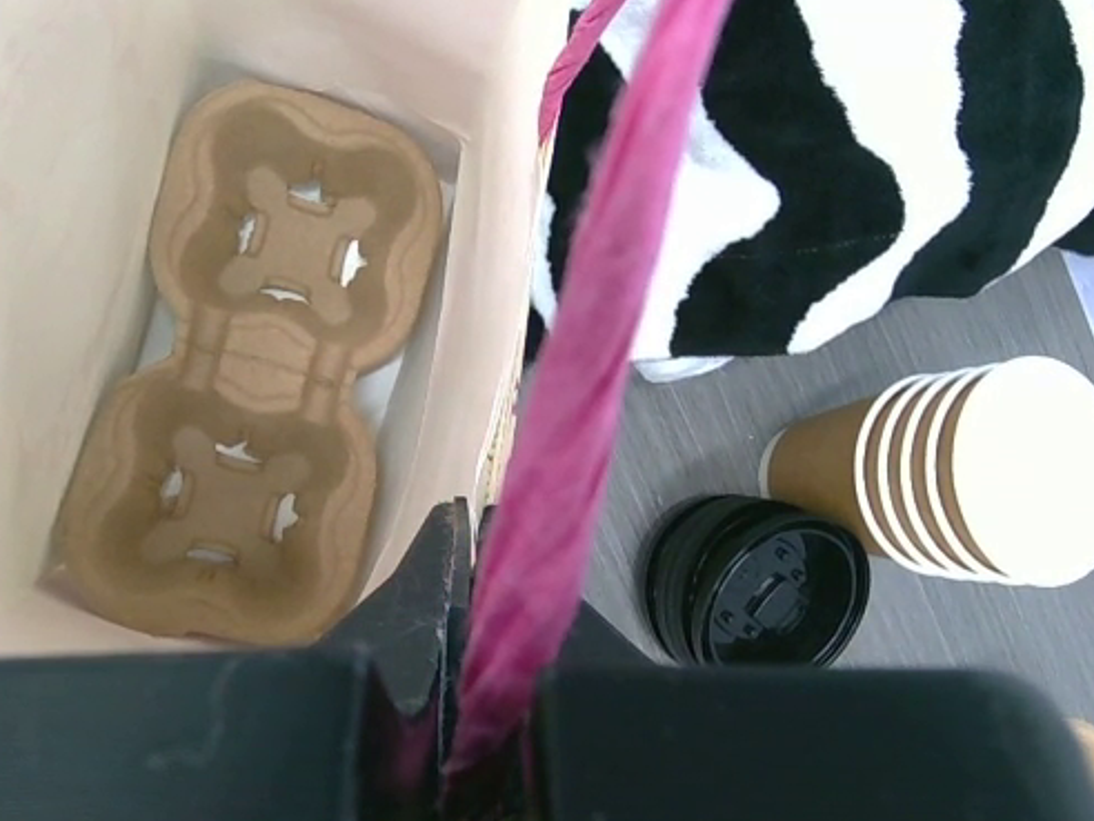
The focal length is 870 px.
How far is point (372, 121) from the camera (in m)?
0.32
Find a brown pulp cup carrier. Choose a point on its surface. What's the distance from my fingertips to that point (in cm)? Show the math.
Where the fingertips would meet: at (487, 532), depth: about 14.9 cm
Brown pulp cup carrier: at (216, 515), depth: about 30.9 cm
Forward = object depth - fingertip depth = 30.9 - 14.9 = 16.0 cm
Right of the fingertips: about -9.9 cm
Down from the fingertips: about 1.4 cm
Straight-line distance = sqrt(forward^2 + right^2 + down^2) = sqrt(16.0^2 + (-9.9)^2 + 1.4^2) = 18.9 cm
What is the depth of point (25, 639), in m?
0.26
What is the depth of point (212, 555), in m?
0.31
